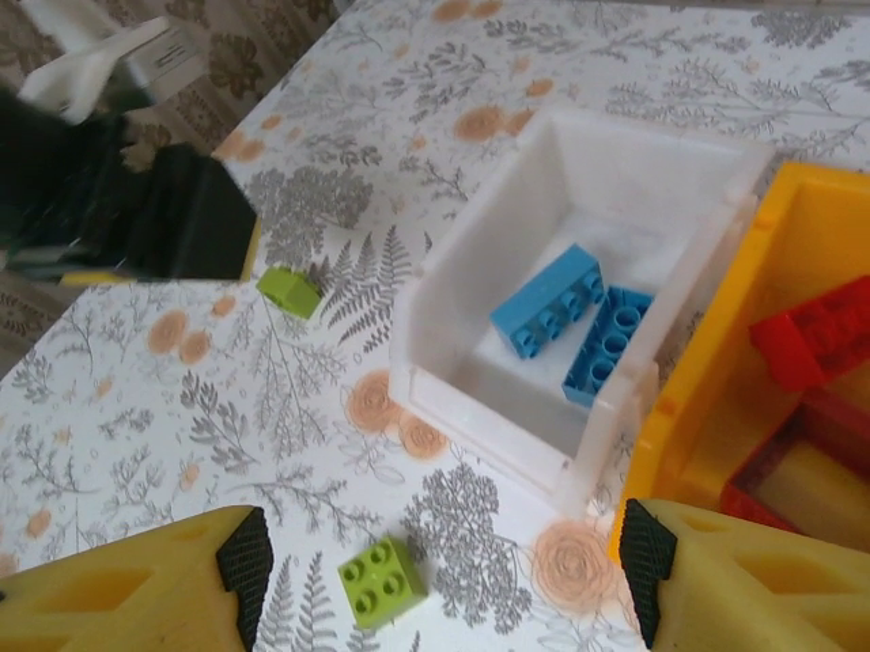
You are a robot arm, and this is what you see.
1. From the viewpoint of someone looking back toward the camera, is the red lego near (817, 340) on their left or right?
left
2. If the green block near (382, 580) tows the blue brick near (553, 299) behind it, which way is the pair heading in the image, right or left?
left
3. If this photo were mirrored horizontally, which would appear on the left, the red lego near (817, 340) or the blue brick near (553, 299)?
the red lego
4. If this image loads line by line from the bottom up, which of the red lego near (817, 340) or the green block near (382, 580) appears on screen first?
the green block
